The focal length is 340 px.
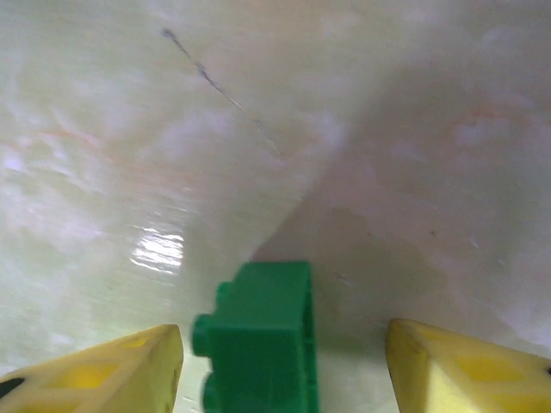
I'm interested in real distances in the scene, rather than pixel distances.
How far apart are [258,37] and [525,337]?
104 mm

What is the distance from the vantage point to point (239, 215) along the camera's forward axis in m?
0.092

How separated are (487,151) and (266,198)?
0.180 feet

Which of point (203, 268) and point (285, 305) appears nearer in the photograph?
point (285, 305)

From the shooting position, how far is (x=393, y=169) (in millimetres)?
83

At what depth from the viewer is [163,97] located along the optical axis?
8.7cm

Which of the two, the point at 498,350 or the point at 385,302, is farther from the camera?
the point at 385,302

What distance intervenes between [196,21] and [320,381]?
0.348 ft

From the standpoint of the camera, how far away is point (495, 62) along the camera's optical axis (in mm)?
73

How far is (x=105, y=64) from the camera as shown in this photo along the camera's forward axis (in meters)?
0.087

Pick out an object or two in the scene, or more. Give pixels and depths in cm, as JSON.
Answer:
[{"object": "lone green lego", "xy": [259, 336], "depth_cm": 6.5}]

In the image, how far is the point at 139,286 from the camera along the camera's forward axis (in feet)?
0.340

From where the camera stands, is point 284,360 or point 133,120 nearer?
point 284,360

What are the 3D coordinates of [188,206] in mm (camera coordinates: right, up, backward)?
(-25, 0, -94)

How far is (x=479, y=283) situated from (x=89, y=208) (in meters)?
0.111

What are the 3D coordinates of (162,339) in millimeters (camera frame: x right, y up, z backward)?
(-28, -32, -80)

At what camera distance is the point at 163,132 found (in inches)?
3.53

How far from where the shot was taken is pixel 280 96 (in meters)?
0.083
